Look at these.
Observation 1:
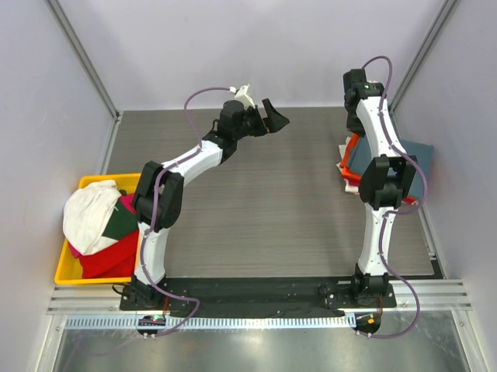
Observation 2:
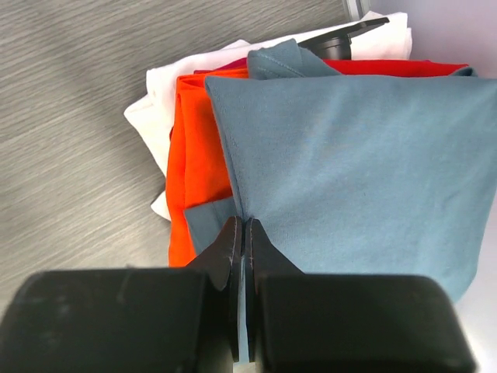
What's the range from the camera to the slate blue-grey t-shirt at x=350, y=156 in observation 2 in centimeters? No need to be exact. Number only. 20
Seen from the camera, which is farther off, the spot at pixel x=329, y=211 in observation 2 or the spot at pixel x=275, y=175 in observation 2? spot at pixel x=329, y=211 in observation 2
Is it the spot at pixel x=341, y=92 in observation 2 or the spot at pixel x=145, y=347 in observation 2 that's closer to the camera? spot at pixel x=145, y=347 in observation 2
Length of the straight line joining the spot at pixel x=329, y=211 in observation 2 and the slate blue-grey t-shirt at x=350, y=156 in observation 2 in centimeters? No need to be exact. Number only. 4
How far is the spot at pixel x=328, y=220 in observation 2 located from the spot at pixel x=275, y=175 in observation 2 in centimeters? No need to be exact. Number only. 5
